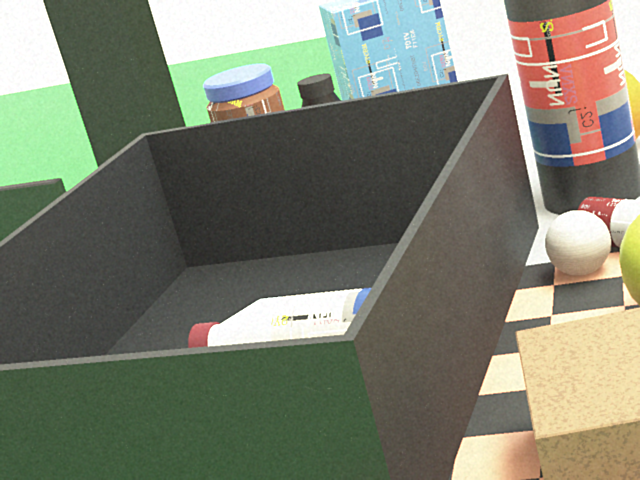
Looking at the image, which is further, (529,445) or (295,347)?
(529,445)

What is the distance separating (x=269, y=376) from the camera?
529 mm

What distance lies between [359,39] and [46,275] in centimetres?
35.3

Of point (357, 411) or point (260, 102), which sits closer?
point (357, 411)

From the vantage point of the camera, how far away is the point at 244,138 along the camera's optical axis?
932 millimetres

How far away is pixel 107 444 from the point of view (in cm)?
57.4

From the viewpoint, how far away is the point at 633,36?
134.7 cm

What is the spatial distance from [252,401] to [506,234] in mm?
307

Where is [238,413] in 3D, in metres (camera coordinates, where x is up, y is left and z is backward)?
(-0.078, 0.037, -0.542)

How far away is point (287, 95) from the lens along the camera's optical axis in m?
4.641

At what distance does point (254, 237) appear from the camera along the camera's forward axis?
0.965m

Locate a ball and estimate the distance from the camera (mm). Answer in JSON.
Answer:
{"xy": [577, 243], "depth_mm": 773}

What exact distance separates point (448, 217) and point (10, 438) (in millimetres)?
260

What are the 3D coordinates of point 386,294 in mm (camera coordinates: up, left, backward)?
(-25, -31, -554)

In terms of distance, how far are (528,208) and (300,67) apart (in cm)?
426.3

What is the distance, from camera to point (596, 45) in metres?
0.850

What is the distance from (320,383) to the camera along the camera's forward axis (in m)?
0.522

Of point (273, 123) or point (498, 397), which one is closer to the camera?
point (498, 397)
